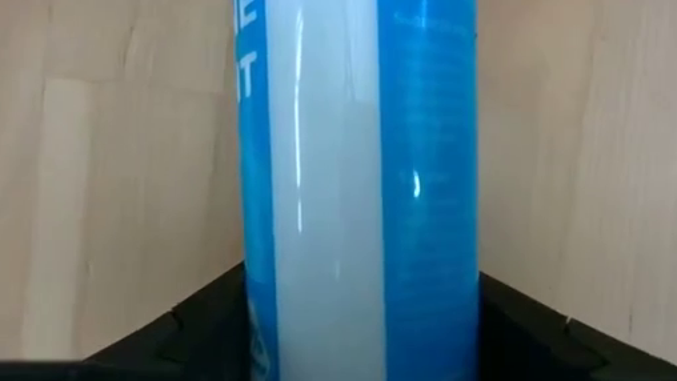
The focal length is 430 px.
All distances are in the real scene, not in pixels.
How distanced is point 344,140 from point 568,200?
0.237 ft

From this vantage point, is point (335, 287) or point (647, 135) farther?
point (647, 135)

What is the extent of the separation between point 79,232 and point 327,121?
2.96 inches

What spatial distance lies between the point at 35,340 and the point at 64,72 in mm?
68

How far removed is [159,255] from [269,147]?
0.052 metres

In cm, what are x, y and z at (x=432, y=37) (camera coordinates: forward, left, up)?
(7.2, -1.5, 2.5)

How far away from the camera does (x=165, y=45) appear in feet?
0.346

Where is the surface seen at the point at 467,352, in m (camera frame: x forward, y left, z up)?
(0.076, -0.023, -0.029)

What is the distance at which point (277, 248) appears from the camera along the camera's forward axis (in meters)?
0.072

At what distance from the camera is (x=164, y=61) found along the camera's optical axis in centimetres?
10.5

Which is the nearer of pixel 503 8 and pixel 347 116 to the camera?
pixel 347 116

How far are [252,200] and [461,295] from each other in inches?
1.58

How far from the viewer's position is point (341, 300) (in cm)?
7.0

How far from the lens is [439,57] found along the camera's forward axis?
0.073 m

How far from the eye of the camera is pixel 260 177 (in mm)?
75

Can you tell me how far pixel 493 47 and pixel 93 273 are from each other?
116 millimetres

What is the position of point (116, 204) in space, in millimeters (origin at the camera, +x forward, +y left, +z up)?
(105, 56, -3)

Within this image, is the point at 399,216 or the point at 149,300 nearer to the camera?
the point at 399,216

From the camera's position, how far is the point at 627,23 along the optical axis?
11.4 centimetres

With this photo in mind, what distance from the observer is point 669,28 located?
0.376 feet

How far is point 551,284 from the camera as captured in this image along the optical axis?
112 mm
